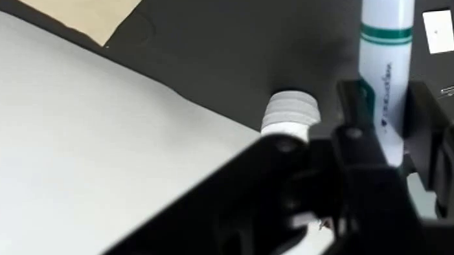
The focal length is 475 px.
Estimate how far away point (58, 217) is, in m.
0.560
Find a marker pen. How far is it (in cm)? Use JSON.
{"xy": [388, 14], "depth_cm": 15.2}
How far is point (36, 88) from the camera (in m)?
0.579
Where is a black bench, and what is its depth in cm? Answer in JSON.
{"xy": [239, 27], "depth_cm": 51.1}
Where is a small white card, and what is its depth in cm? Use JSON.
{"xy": [438, 32], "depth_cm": 49.7}
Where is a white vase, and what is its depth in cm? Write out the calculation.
Position in the image: (291, 111)
Opposite edges: (265, 110), (320, 119)
Size in pixels = √((320 - 265)² + (119 - 110)²) = 56 px
True size ≈ 7.3 cm
Distance from the camera = focal length × true size / size in pixels = 475 × 7.3 / 56 = 61.9 cm
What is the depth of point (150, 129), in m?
0.657
